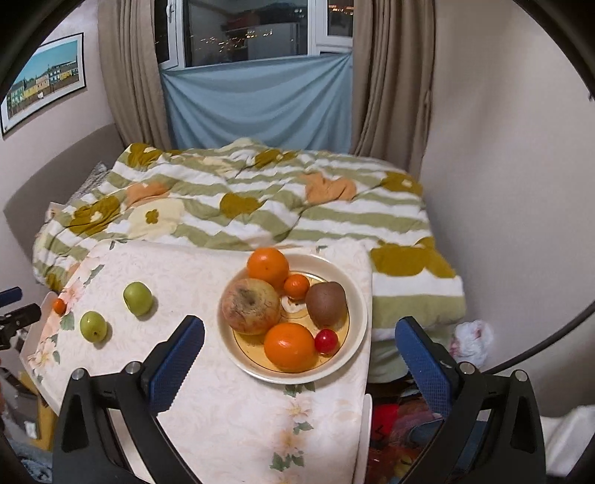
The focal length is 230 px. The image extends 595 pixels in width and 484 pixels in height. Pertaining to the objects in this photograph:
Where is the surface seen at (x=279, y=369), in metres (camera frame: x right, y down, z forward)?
(-0.022, 0.138, 0.251)

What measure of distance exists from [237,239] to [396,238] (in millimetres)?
490

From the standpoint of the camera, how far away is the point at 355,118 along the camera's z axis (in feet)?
3.726

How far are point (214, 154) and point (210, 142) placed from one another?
1.363ft

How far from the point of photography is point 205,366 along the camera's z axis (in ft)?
0.850

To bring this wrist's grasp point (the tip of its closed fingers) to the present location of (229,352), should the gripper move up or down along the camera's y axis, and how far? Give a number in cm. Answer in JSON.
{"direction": "down", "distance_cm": 7.8}

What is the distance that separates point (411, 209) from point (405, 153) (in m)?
0.659

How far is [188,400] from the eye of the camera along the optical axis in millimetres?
222

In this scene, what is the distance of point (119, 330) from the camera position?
0.281 m

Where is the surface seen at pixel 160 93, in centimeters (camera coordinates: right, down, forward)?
(-91.0, -107.0, 102.0)

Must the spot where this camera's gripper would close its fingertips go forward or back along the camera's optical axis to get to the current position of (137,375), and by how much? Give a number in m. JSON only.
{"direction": "back", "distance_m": 0.074}

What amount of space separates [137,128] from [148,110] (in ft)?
0.517

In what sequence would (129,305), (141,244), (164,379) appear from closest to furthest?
(164,379)
(129,305)
(141,244)

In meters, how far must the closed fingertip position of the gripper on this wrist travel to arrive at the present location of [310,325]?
0.180

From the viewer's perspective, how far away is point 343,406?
21.9cm

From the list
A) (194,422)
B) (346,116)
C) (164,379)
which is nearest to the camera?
(164,379)

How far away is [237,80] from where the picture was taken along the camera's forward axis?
3.682 ft

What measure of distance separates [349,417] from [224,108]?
1.679 metres

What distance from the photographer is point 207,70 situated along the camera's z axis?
3.446ft

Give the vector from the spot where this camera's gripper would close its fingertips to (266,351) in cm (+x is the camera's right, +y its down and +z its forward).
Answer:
(-3.8, 7.5, 11.7)

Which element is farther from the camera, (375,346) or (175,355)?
(375,346)

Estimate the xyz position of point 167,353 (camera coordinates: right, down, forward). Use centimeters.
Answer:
(-5.0, 3.7, 7.1)

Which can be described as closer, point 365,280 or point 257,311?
point 257,311

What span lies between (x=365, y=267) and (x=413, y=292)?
0.617 ft

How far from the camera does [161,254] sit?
40.5 cm

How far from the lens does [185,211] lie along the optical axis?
0.785 meters

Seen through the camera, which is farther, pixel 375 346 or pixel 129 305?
pixel 375 346
